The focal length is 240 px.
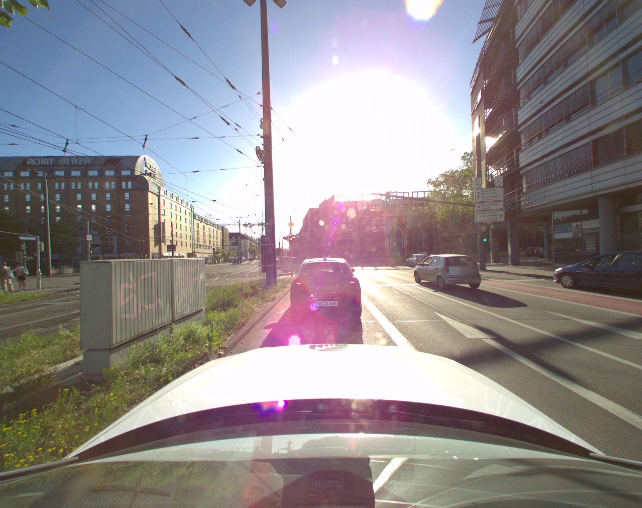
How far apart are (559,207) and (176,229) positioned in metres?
86.2

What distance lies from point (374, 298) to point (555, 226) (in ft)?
63.5

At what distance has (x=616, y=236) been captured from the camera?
42.4 feet

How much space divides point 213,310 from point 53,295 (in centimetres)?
1327

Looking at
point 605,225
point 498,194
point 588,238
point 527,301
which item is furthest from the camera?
point 498,194

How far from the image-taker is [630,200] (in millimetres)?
12632

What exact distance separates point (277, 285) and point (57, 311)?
7.74 meters

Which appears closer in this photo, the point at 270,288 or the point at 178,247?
the point at 270,288

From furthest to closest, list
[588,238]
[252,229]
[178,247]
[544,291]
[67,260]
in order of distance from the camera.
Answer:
[178,247], [67,260], [252,229], [588,238], [544,291]

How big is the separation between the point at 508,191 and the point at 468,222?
36.4 metres

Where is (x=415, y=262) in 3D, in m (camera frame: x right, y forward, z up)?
(9.78, 25.99, -1.07)

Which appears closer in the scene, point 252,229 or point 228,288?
point 228,288

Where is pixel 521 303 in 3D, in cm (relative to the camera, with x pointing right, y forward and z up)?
(573, 701, -147)

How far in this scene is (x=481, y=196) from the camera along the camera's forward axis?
2019 cm

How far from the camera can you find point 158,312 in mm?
3810

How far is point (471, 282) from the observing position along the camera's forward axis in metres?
9.32

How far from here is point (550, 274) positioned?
557 inches

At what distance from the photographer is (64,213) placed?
192ft

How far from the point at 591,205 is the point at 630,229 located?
305 cm

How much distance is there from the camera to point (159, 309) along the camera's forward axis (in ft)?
12.5

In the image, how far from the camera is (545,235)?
90.3 ft

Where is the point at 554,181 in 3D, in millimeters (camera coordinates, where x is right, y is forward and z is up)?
(14759, 15453, 4475)

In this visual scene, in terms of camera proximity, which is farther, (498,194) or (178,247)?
(178,247)
